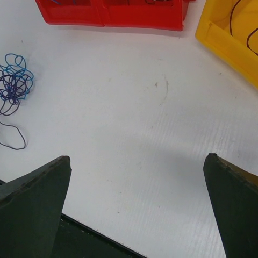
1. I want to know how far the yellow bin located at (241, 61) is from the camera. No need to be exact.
about 249 mm
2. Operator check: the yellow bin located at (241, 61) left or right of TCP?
right
